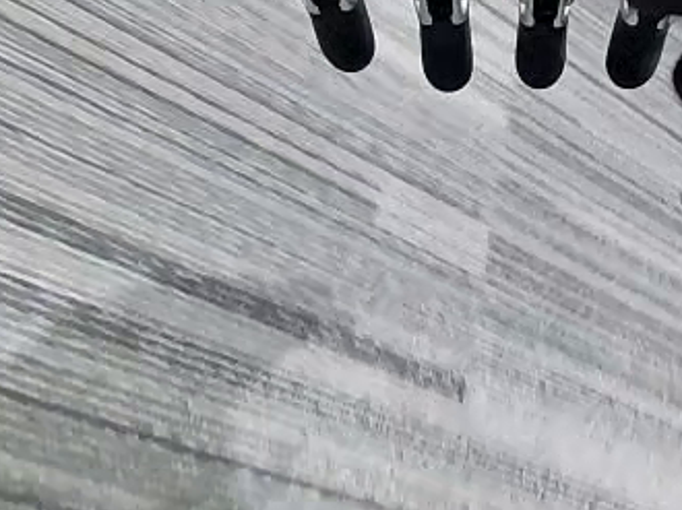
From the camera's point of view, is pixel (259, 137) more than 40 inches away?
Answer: no
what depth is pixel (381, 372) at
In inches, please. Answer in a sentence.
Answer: The camera is 13.7 inches from pixel (381, 372).
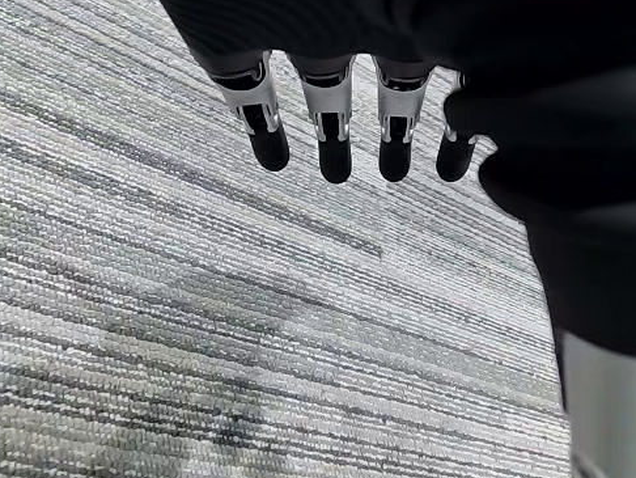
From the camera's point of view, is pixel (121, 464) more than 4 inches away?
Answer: yes
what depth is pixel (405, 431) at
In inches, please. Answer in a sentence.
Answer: The camera is 11.2 inches from pixel (405, 431).
